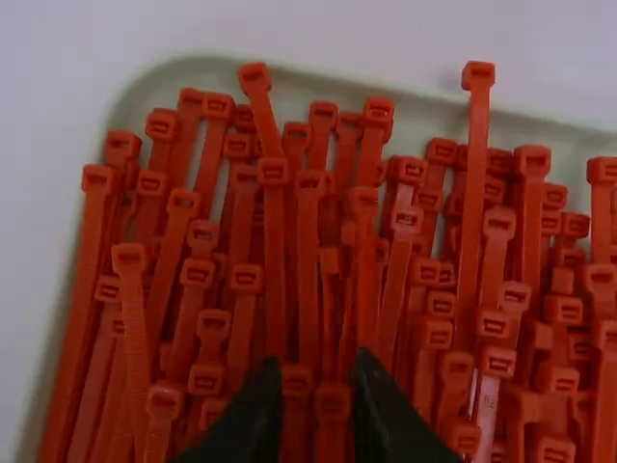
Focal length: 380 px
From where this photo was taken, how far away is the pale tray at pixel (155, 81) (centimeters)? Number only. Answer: 12.4
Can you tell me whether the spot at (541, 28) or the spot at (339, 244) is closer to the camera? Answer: spot at (339, 244)
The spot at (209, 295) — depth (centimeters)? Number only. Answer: 11.1
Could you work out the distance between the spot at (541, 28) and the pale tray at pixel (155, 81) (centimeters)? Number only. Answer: 14.0
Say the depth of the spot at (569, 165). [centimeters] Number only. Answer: 13.1
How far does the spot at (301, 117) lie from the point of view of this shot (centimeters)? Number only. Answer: 12.8
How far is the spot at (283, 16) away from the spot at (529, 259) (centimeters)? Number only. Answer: 11.8
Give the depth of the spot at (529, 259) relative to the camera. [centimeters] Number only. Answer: 11.8
